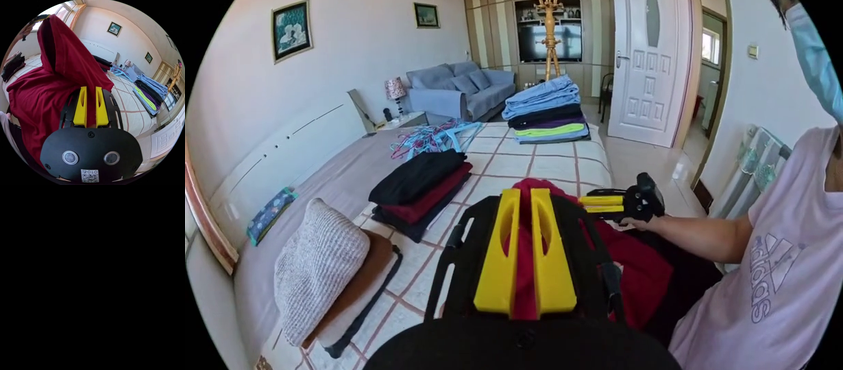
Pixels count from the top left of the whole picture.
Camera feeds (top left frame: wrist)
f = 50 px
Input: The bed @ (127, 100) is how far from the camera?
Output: 34.8 centimetres
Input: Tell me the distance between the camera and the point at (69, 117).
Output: 6.5 centimetres
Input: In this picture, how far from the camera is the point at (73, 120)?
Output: 6.2 centimetres
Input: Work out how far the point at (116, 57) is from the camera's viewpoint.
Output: 180.9 centimetres
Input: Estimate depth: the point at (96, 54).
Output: 176.2 centimetres
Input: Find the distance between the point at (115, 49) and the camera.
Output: 159.7 centimetres
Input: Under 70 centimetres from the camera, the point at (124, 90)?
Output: Yes
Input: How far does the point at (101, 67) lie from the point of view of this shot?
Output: 49.7 centimetres
